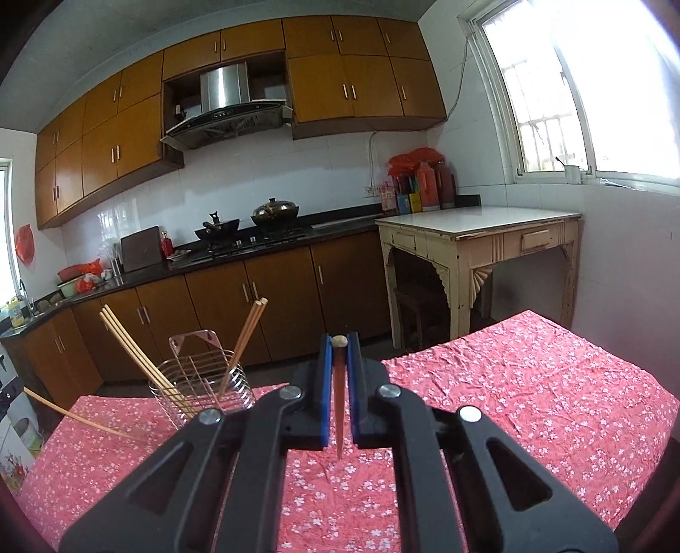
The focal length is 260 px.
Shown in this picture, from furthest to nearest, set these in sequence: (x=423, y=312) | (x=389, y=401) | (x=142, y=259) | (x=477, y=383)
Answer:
(x=142, y=259)
(x=423, y=312)
(x=477, y=383)
(x=389, y=401)

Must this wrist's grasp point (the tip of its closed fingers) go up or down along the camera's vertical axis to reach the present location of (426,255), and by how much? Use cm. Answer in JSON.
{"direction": "up", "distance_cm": 11.4}

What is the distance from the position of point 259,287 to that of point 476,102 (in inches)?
69.52

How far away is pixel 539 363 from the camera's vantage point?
1.159 ft

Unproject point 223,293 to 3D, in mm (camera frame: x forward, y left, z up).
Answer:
(1364, 646, -87)

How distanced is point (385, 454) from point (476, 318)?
1.495 meters

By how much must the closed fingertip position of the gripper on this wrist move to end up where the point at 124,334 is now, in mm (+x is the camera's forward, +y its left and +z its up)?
(150, 314, -46)

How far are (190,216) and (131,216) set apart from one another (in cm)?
58.3

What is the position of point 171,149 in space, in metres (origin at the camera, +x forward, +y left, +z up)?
(1.371, 1.163, 0.889)

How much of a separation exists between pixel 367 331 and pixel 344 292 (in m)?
0.316

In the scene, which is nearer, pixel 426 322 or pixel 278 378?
pixel 426 322

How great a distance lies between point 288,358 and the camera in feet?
5.088

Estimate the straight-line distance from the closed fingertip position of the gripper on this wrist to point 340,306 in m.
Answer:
1.401

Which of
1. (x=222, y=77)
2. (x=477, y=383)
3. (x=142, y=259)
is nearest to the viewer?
(x=477, y=383)

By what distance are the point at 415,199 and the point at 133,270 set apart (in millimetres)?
2263

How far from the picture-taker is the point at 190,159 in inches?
63.41

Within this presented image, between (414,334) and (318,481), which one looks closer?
(318,481)

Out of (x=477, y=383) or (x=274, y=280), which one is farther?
(x=274, y=280)

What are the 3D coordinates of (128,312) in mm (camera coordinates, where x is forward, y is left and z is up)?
(1250, 1341, -223)

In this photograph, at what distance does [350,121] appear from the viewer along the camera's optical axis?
152.2 centimetres

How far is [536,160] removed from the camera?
43.94 inches

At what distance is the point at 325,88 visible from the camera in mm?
1354

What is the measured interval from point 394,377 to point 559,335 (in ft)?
1.253

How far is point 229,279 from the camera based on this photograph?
4.436ft

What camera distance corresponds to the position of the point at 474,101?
1.231 metres

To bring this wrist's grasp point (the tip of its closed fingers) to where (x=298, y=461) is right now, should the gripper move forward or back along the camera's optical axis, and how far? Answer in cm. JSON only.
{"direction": "forward", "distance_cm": 15.2}

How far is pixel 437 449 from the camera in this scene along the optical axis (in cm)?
5.0
